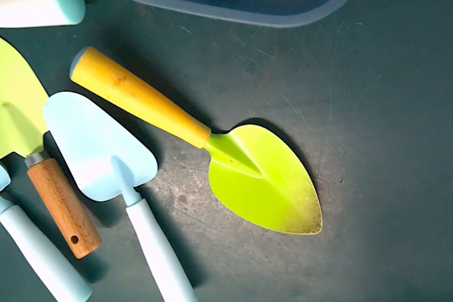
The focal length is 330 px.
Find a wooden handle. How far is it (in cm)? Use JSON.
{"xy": [99, 73], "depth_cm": 22.1}
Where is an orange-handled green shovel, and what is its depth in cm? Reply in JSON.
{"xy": [260, 180], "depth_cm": 27.1}
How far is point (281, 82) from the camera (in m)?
0.251
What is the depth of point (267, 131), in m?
0.258
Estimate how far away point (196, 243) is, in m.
0.303
